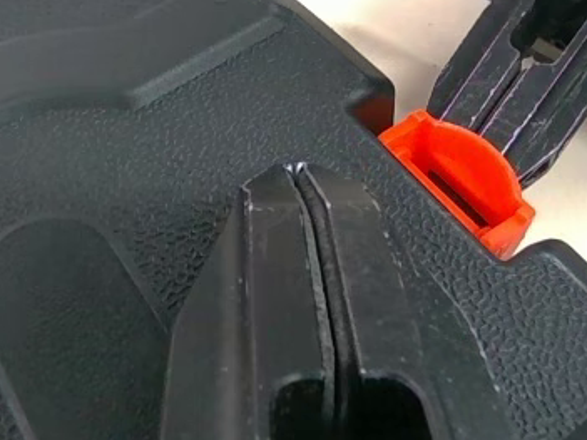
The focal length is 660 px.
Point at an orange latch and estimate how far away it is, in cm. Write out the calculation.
Pixel: (459, 183)
Endpoints: (408, 116), (526, 233)
Size in the image = sqrt((526 - 408)**2 + (233 - 116)**2) = 166 px
Actual size ~ 2.7 cm
Distance = focal length * actual size / size in the image = 660 * 2.7 / 166 = 10.7 cm
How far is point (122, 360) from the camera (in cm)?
9.2
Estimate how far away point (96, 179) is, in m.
0.112
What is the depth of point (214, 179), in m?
0.112
